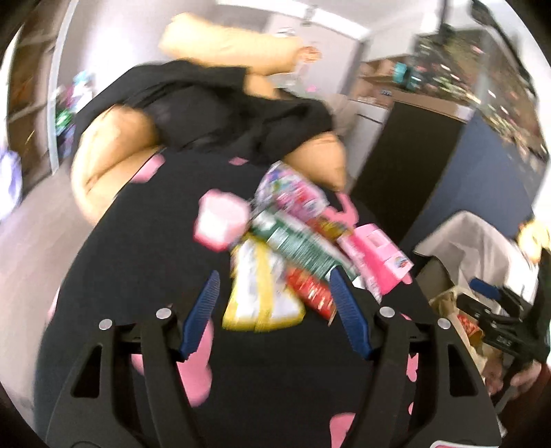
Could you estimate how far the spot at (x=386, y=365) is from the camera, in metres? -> 0.045 metres
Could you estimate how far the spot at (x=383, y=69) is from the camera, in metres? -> 2.025 metres
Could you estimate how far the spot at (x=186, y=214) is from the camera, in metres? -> 0.265 metres
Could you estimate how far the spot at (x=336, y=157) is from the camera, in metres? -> 0.532 metres
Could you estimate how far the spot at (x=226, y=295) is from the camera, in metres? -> 0.197 metres
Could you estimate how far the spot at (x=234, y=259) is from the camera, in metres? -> 0.237 metres
